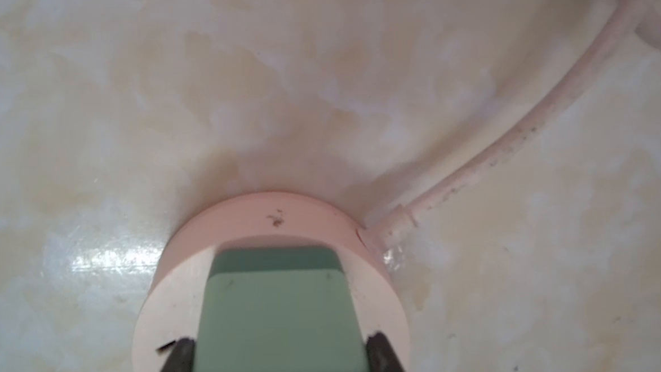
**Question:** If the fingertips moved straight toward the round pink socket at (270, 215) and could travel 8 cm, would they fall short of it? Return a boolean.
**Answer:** false

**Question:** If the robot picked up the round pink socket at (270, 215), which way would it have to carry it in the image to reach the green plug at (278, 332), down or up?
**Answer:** down

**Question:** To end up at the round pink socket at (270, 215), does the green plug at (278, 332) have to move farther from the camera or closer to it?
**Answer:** farther

